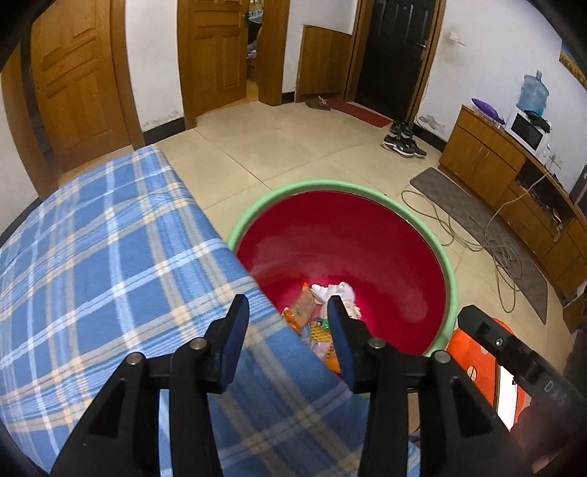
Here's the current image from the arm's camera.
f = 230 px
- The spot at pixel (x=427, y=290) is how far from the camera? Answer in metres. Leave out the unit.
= 0.225
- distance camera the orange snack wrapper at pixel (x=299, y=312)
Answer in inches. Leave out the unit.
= 14.9
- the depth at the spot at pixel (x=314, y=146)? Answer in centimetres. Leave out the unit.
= 142.0
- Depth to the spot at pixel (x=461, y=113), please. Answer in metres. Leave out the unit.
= 1.039
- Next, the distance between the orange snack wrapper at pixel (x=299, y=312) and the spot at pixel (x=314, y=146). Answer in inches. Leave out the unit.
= 51.2
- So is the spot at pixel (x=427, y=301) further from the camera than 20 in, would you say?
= No.
